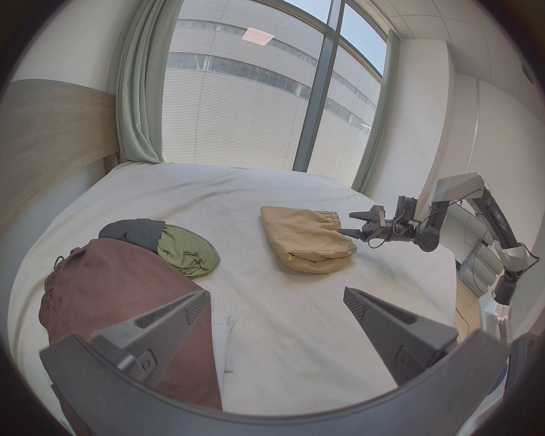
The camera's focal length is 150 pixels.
Camera-to-point at 332,238 range in cm? Reply in plain English.
Answer: The picture puts the point at 332,238 at a depth of 37.1 cm.
quick q: the point at 283,120 under 220 cm from the cam?
Answer: yes
Distance of the point at 326,238 from camera < 65 cm?
Answer: yes
